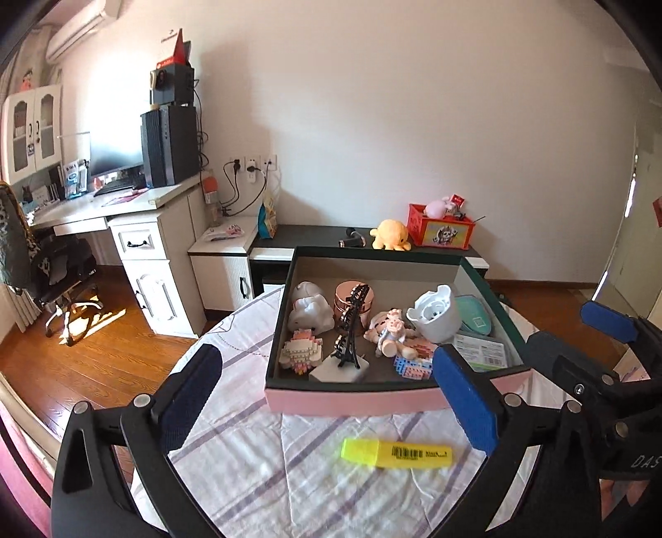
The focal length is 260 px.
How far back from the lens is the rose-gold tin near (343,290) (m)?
0.296 m.
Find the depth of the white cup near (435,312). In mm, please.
258 mm.
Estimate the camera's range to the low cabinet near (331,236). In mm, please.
1295 mm.
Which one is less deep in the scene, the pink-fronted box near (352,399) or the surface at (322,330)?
The pink-fronted box near (352,399).
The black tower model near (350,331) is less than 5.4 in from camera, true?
No.
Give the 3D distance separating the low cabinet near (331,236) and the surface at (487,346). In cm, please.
109.5 cm.
